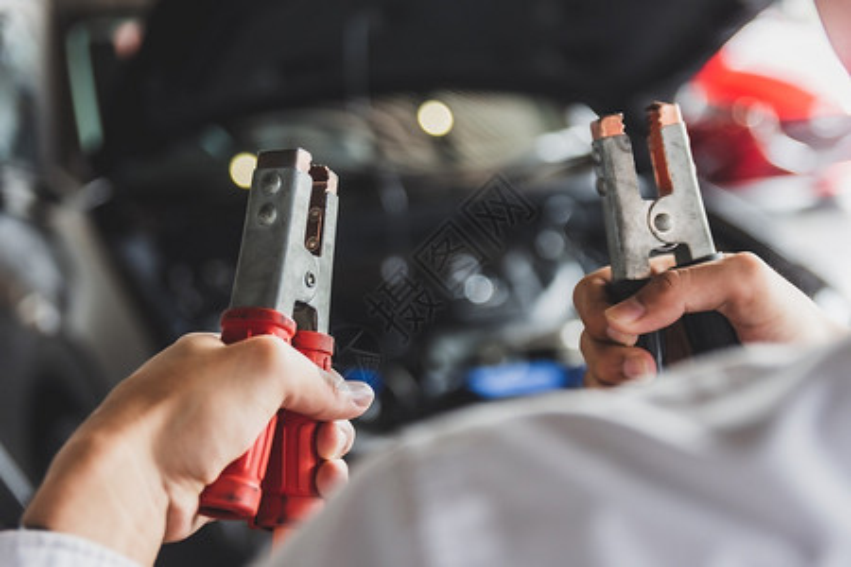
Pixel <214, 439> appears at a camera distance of 608 mm.
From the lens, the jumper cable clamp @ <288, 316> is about 631 mm away.
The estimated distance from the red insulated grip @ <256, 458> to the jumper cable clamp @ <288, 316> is 67 mm.
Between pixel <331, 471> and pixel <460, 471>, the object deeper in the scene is pixel <331, 471>.
